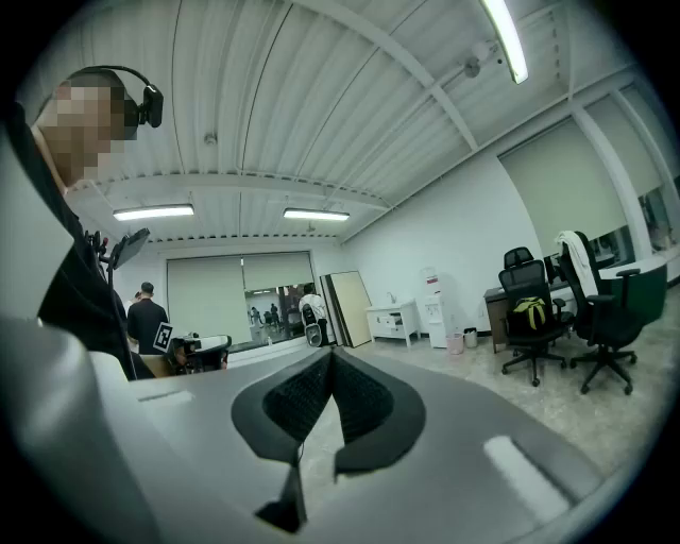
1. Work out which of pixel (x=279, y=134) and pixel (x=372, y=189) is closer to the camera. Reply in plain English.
pixel (x=279, y=134)
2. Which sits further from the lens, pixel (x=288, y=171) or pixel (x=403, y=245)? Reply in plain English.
pixel (x=403, y=245)
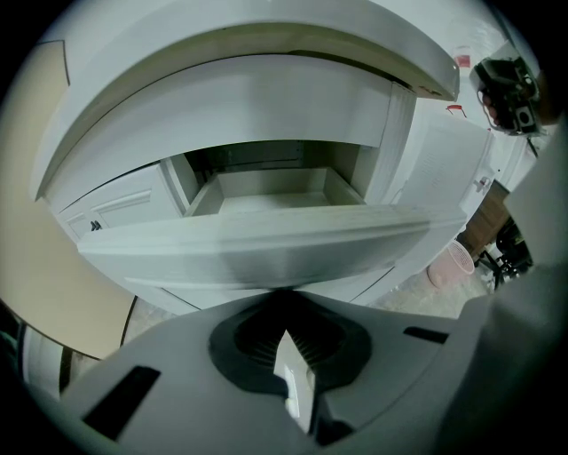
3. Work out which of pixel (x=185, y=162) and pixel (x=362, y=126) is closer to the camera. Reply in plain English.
pixel (x=362, y=126)
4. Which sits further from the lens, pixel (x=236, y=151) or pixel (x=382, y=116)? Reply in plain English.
pixel (x=236, y=151)
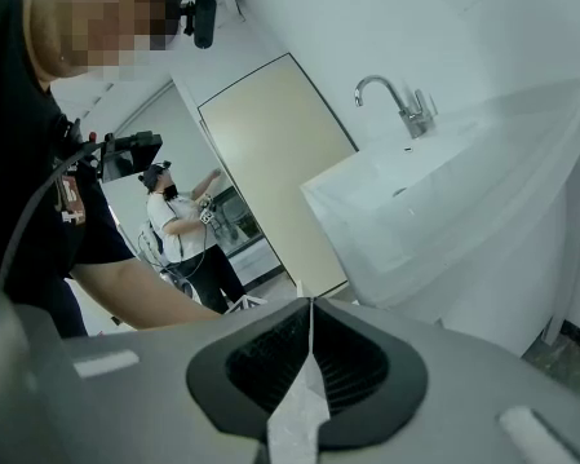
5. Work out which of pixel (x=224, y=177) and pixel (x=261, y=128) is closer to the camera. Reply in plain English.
pixel (x=261, y=128)
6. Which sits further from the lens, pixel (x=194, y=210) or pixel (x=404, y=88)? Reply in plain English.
pixel (x=194, y=210)
